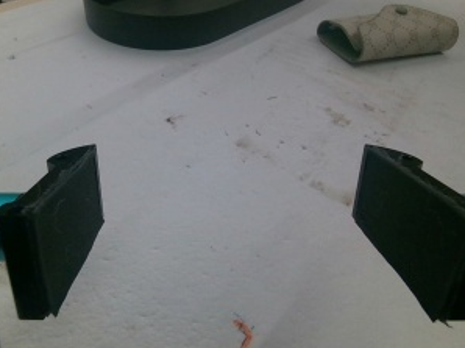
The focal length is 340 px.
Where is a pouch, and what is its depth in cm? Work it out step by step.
Location: (389, 35)
Edges: (321, 41), (455, 23)
Apparent span = √((455 − 321)² + (41 − 23)²) = 135 px
Physical span ≈ 12.2 cm
Depth = focal length × physical span ÷ apparent span = 340 × 12.2 ÷ 135 = 30.7 cm
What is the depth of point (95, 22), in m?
0.311
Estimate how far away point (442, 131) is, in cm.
23.8
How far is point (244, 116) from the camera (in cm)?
24.0
